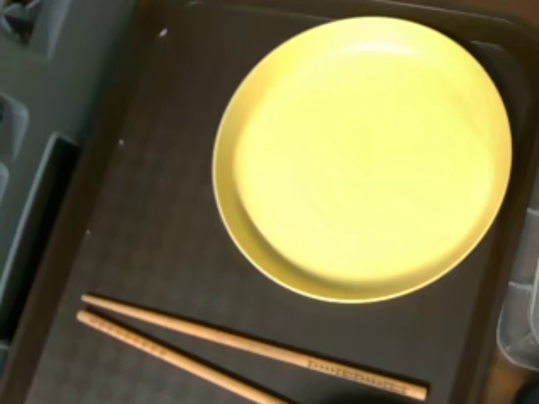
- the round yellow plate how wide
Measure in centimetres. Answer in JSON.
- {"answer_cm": 18.8}
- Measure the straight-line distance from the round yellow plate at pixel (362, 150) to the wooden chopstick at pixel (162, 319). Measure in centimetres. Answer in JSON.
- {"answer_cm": 17.3}
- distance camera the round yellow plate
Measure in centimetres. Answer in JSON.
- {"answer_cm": 36.1}
